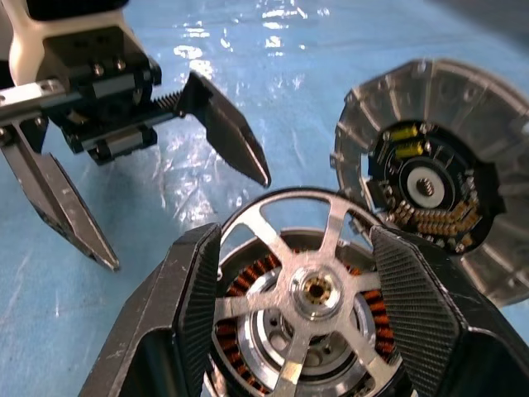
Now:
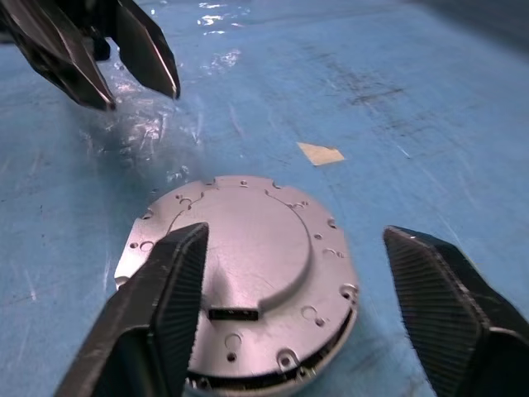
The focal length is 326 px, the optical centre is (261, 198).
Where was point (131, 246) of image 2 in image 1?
hidden
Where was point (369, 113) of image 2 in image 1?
hidden
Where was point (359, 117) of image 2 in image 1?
hidden
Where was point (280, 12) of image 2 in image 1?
[348, 36]
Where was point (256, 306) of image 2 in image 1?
moved
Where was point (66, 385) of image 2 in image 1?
on the gripper
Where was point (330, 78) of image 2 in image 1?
hidden
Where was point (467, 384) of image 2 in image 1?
on the gripper
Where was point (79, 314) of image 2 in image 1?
hidden
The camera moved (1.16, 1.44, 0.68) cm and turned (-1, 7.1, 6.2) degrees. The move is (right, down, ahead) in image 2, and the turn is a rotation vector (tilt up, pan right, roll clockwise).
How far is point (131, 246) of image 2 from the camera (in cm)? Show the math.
Match in image 1: hidden, so can't triangulate
Estimated depth ≈ 13.1 cm
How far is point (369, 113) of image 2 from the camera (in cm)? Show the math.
Match in image 1: hidden, so can't triangulate
Estimated depth ≈ 26.2 cm
